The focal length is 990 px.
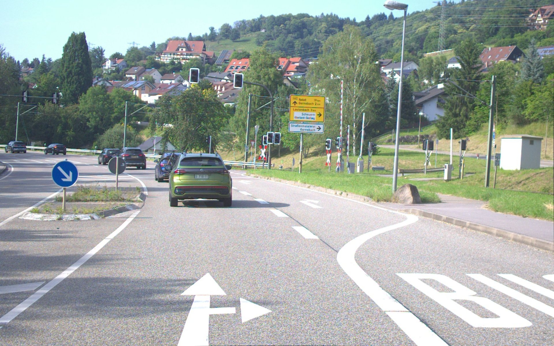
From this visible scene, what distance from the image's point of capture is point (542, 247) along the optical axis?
54.2 ft

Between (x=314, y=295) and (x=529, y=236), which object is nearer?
(x=314, y=295)

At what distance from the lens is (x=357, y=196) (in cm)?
3474

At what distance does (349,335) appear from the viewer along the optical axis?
8589 mm

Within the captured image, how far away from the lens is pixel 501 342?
27.6 ft

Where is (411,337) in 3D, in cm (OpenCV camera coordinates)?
(119, 145, 859)

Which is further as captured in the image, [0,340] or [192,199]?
[192,199]

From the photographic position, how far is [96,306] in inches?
399

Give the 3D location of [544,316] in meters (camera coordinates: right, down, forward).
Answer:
(2.68, 1.45, 9.85)

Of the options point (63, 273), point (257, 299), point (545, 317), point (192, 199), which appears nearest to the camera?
point (545, 317)

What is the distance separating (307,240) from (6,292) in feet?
25.0

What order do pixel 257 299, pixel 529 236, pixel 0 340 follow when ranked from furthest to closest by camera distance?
pixel 529 236 > pixel 257 299 > pixel 0 340

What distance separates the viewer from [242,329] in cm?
885

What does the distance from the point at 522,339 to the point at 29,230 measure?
13.1m

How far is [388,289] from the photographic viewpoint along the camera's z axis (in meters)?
11.5

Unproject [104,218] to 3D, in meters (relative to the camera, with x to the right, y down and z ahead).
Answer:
(-3.83, 1.09, 22.13)

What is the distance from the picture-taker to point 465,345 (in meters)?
8.26

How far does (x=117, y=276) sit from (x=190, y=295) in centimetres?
187

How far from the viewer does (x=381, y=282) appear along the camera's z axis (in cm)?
1223

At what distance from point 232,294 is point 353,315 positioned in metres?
1.83

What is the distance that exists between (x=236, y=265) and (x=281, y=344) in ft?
18.8

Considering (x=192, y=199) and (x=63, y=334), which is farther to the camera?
(x=192, y=199)

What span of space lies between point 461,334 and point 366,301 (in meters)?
1.98
